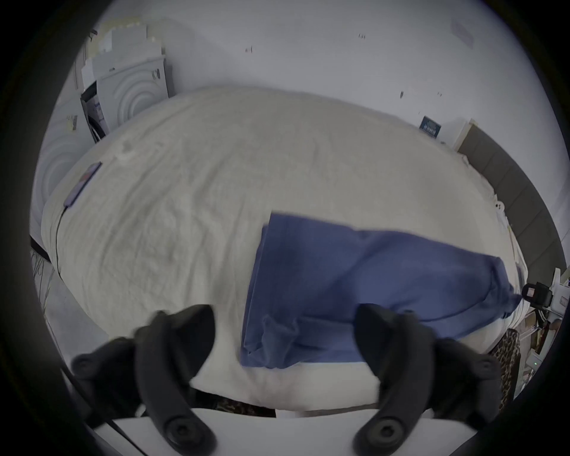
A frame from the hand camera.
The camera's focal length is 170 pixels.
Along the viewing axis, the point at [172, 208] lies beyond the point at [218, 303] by 5.4 centimeters.
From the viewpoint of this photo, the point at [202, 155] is 26.8 centimeters away.
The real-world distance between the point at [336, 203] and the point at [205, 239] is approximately 18.0 centimeters.
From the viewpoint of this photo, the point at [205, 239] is 18.0 centimeters away.
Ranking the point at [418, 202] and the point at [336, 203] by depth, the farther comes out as the point at [418, 202].
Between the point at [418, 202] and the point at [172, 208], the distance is 43.2 centimeters.
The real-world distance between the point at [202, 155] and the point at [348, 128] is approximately 39.4 centimeters.
